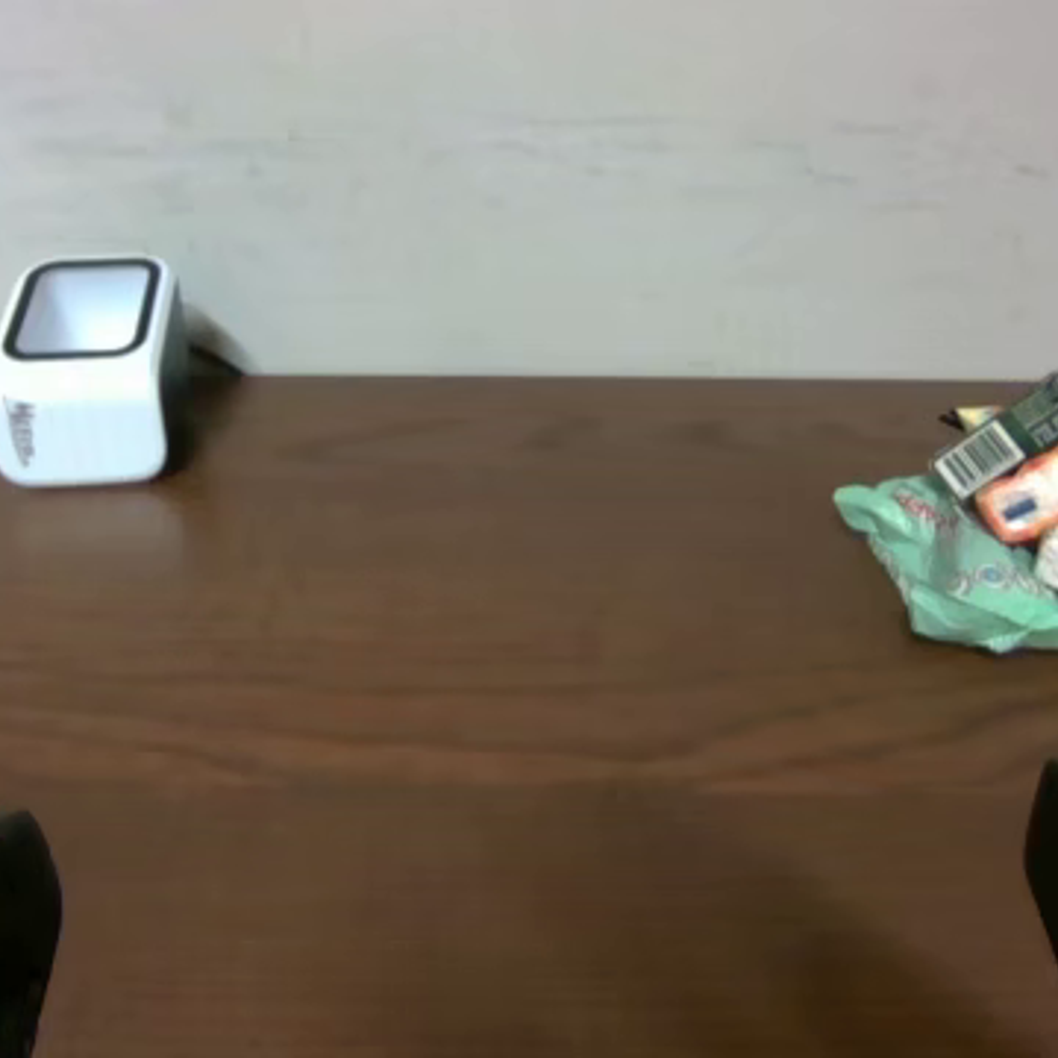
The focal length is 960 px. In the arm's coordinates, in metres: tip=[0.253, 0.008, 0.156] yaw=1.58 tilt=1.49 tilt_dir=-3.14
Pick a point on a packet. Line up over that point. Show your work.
Packet: pixel (977, 598)
Where the gripper would land: below the image
Error right in the image ≈ 0.179 m
Error up in the image ≈ 0.241 m
Image right, in the arm's axes = (cos(yaw), sin(yaw)) = (cos(1.58), sin(1.58)) = (-0.009, 1.000)
Image up, in the arm's axes = (-sin(yaw), cos(yaw)) = (-1.000, -0.009)
Move = error right * image right + error up * image up = 0.179 * (-0.009, 1.000) + 0.241 * (-1.000, -0.009) = (-0.243, 0.177) m
Goal = tip + move = (0.253, 0.008) + (-0.243, 0.177) = (0.010, 0.185) m
Distance to move = sqrt((-0.243)^2 + 0.177^2) = 0.301 m
Already lined up (within 0.02 m)? 0.301 >= 0.02, so no
